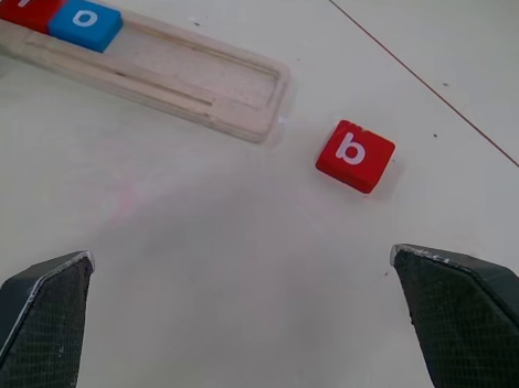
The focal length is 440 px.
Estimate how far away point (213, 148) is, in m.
0.216
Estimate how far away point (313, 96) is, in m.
0.238
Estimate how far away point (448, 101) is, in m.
0.241
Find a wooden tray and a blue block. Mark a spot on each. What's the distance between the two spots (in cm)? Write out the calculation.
Wooden tray: pixel (194, 77), depth: about 22.9 cm
Blue block: pixel (86, 23), depth: about 23.4 cm
Offset in the image plane: about 6.7 cm
Depth offset = 23.4 - 22.9 = 0.5 cm
Total distance = sqrt(offset in the image plane^2 + depth offset^2) = sqrt(6.7^2 + 0.5^2) = 6.7 cm
